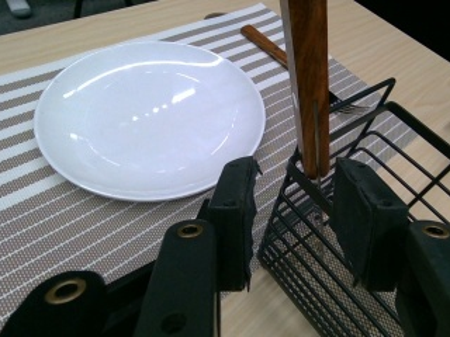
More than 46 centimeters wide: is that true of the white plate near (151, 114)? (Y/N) N
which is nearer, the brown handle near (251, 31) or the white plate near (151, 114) the white plate
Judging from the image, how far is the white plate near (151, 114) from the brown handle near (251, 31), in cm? about 18.5 centimeters
